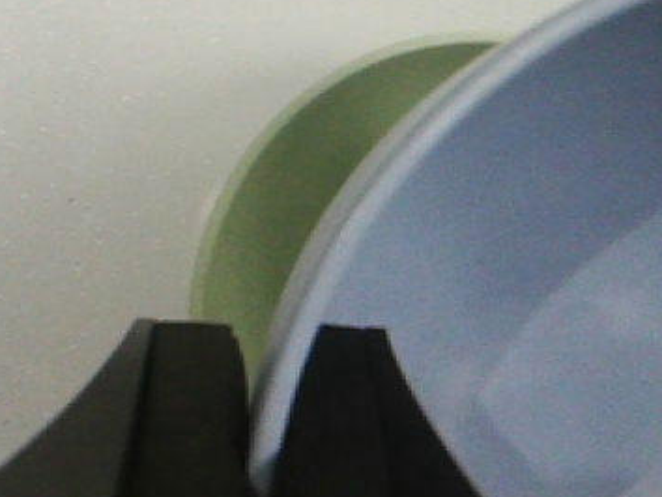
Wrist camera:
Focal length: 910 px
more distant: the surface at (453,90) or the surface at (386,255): the surface at (386,255)
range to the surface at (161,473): 87 millimetres
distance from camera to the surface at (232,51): 259 millimetres
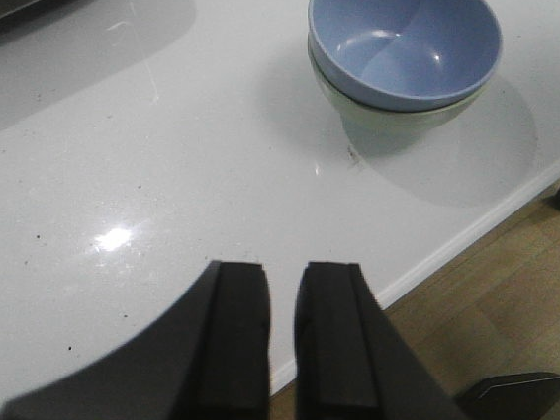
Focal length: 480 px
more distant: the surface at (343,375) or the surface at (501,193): the surface at (501,193)
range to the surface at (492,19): 333 millimetres
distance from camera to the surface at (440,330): 1076 millimetres
